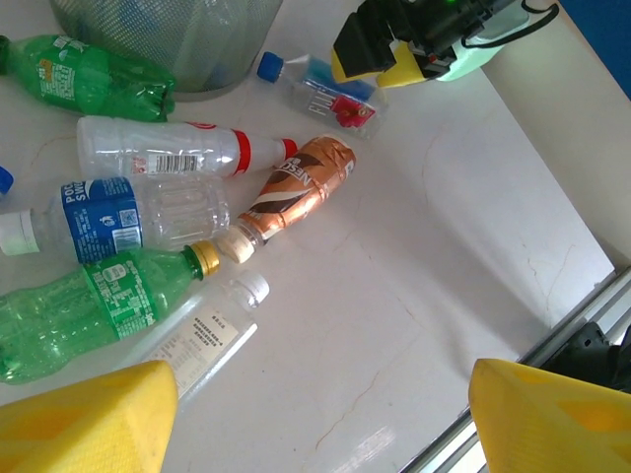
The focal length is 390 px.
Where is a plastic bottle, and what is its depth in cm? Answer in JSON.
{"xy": [116, 147], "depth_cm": 30.5}
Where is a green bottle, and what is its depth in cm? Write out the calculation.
Position in the image: (71, 74)
Endpoints: (75, 110), (94, 46)
Size in pixels = sqrt((94 - 75)^2 + (110 - 46)^2) = 67 px
Physical size: about 5.7 cm
Depth = focal length * physical size / size in pixels = 390 * 5.7 / 67 = 33.2 cm
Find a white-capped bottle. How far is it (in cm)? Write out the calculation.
Position in the image: (198, 344)
Endpoints: (178, 308), (228, 358)
Size in pixels = sqrt((228 - 178)^2 + (358 - 308)^2) = 71 px
Physical size: about 5.2 cm
Depth = focal length * physical size / size in pixels = 390 * 5.2 / 71 = 28.6 cm
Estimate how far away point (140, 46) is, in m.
0.341
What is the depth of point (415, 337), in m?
0.421
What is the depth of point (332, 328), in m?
0.385
